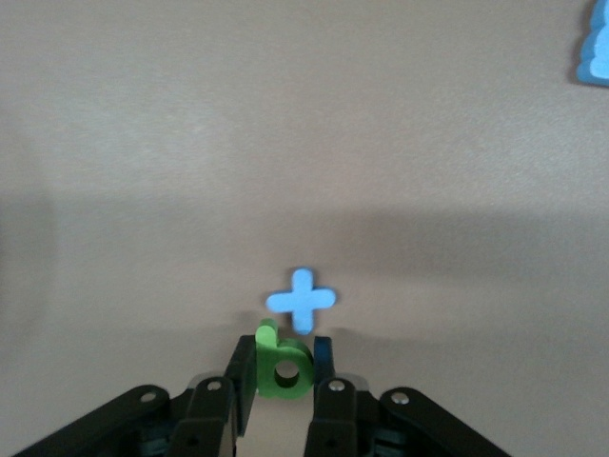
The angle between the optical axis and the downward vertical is 7 degrees.
